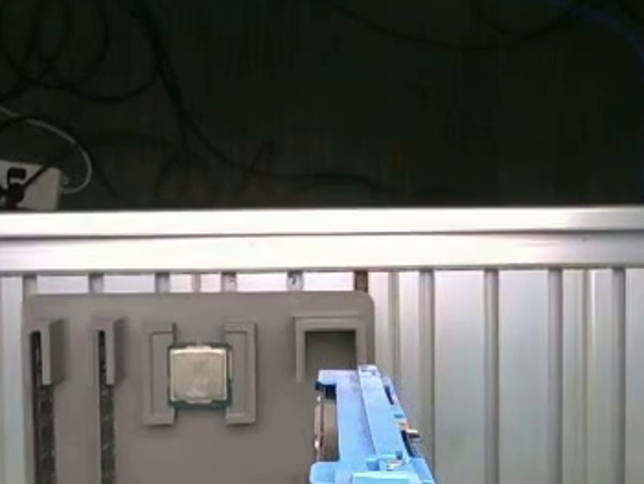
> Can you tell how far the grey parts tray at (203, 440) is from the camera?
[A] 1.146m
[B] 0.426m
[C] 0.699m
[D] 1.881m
B
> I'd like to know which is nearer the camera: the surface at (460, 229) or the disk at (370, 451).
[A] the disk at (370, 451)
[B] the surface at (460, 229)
A
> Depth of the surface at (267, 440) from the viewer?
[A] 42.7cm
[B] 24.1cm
A
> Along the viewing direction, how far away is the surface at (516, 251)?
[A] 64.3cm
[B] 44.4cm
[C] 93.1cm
B
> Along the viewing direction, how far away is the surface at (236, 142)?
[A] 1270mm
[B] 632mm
A
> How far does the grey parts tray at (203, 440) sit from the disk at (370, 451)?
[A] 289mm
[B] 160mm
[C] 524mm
A
